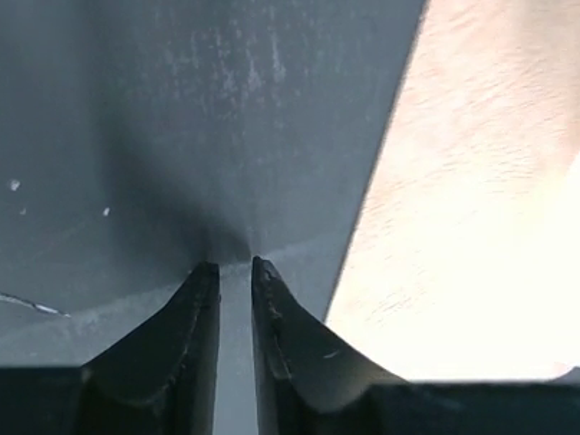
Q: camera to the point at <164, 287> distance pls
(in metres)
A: ~0.146 m
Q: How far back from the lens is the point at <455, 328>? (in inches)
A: ~8.4 in
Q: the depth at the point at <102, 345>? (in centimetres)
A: ~14.8 cm
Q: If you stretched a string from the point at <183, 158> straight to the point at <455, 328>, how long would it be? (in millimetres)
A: ~131 mm
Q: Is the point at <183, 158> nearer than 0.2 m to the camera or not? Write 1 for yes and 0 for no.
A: 1
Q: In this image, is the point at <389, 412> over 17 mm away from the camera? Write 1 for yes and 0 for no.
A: 1
